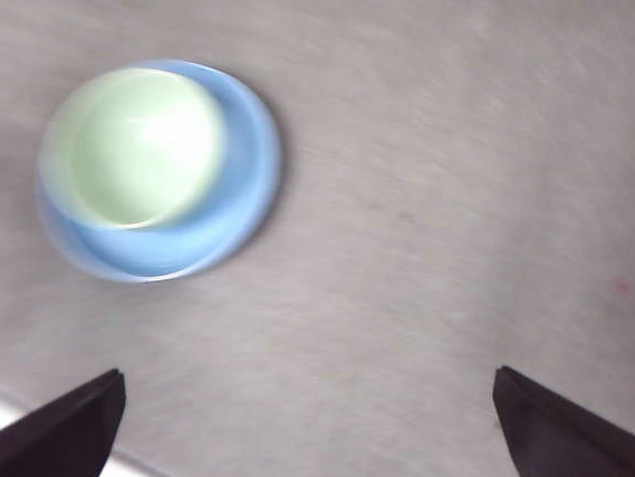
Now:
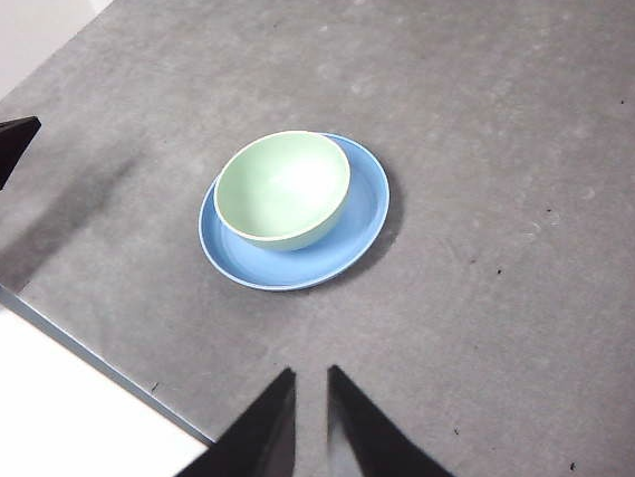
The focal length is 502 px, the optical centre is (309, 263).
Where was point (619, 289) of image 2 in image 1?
[531, 218]
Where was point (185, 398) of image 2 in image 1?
hidden
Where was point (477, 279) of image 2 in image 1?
[382, 229]
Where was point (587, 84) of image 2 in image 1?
out of view
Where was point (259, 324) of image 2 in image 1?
[150, 319]
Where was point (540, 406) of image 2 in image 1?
[459, 362]
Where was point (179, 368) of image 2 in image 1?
[68, 386]
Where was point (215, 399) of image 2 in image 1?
hidden
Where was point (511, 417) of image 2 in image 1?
[431, 379]
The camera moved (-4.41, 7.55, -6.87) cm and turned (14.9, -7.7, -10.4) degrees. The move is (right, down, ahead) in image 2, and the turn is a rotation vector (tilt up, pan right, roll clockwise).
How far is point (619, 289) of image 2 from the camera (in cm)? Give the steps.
Same point in image 1: (531, 218)
Lens distortion: small
Corrected for the turn = (531, 218) rotated by (-14.9, 7.7, 10.4) degrees = (616, 402)
Parallax in y = 402 - 289 = 113 px
Pixels from centre = 402 - 263 = 139 px
Depth = (focal length * move down - pixels from centre * move ahead) / parallax = (502 * 7.55 - 139 * (-6.87)) / 113 = (3790.1 - (-954.93)) / 113 = 4745.03 / 113 = 42.0 cm
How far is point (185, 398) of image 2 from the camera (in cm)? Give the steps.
Same point in image 1: hidden, so can't triangulate
Depth by eye ≈ 45.2 cm
